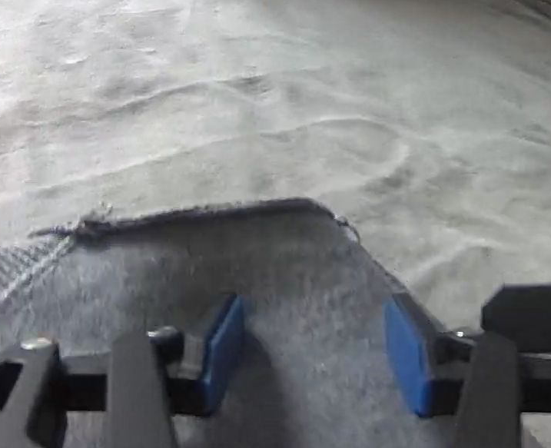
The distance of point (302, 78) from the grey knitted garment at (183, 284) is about 26.7 centimeters.
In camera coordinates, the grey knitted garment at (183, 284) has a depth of 16.5 centimeters.
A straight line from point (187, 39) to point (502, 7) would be 43.3 centimeters long.
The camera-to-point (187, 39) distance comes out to 41.2 centimeters.
